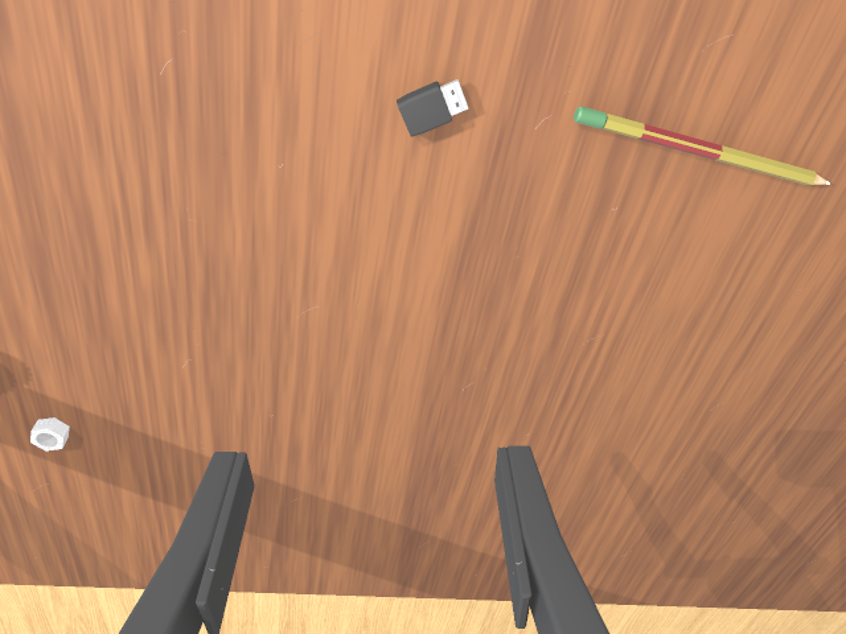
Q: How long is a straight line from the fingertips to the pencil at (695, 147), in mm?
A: Around 270 mm to the pencil at (695, 147).
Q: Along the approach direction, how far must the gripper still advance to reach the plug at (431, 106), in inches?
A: That'd be 8.4 in.
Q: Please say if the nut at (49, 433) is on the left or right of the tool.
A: Pretty sure it's left.
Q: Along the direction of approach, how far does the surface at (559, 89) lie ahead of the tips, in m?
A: It's 0.227 m.
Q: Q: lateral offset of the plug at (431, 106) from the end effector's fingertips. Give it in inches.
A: Approximately 0.7 in to the right.
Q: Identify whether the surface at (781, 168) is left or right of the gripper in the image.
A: For the surface at (781, 168), it's right.
